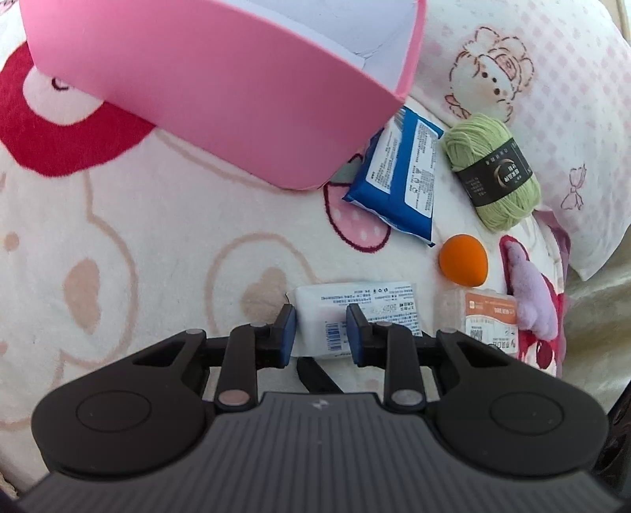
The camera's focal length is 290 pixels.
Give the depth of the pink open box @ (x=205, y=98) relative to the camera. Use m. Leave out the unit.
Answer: 0.133
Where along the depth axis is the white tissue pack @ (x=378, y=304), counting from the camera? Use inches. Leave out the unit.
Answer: 6.2
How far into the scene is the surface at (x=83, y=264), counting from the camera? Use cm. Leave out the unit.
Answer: 12.2
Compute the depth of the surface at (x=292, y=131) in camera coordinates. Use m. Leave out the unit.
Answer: 0.139
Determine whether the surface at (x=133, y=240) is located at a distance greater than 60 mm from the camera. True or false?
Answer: true
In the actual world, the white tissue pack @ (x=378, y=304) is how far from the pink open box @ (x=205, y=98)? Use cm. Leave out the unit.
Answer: 14.4
